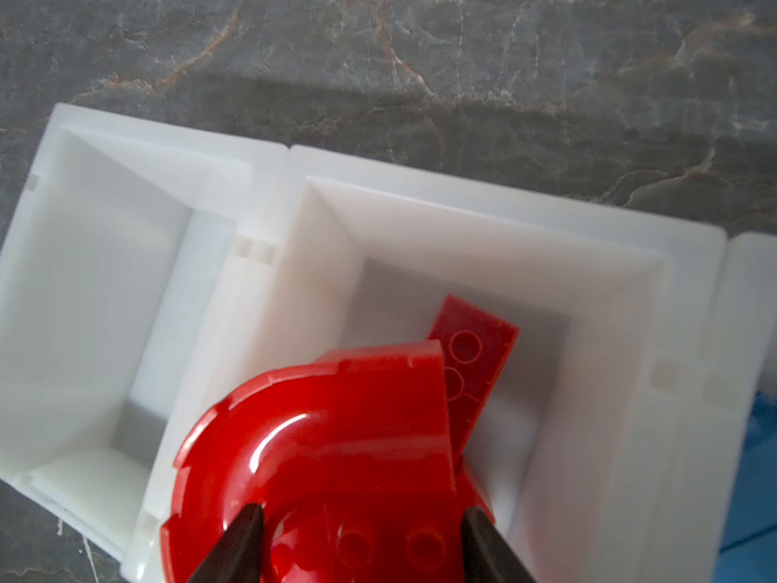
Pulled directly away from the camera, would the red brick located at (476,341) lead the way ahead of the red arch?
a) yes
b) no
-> a
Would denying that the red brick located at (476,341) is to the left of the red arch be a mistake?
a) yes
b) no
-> b
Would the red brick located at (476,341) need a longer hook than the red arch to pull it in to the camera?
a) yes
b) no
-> a
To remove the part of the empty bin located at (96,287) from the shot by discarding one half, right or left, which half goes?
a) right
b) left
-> b
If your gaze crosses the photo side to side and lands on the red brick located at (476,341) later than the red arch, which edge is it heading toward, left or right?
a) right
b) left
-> a
